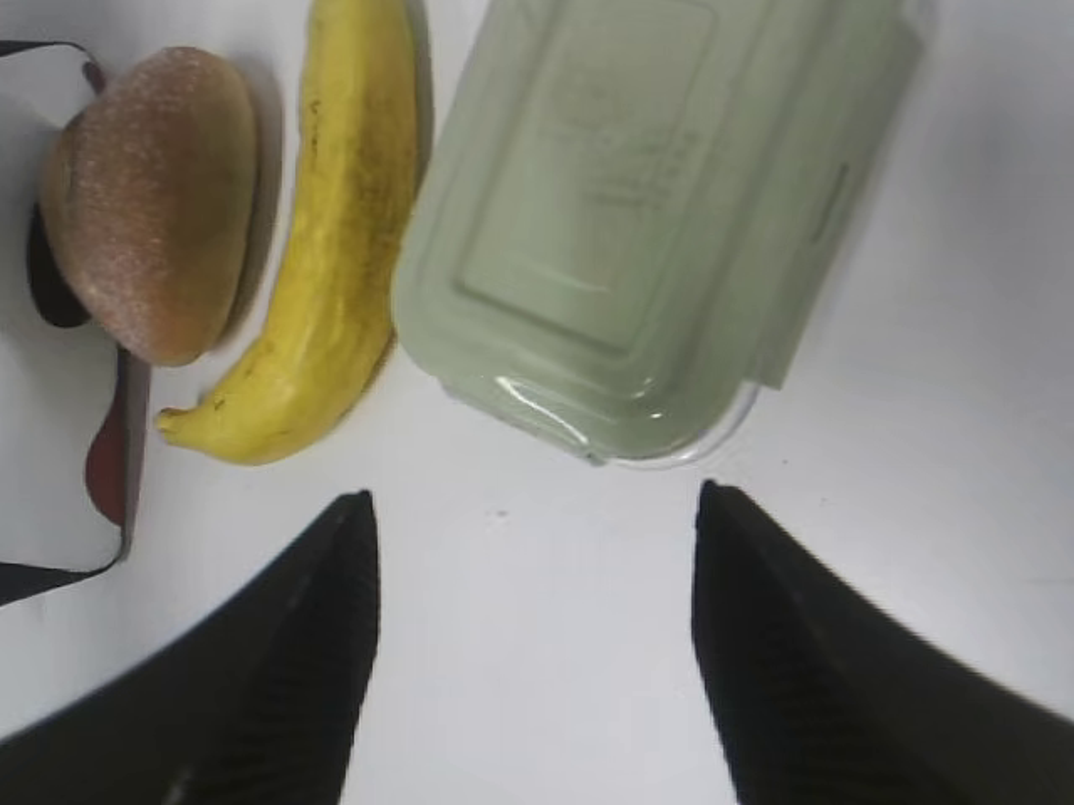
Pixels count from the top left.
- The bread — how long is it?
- 0.107 m
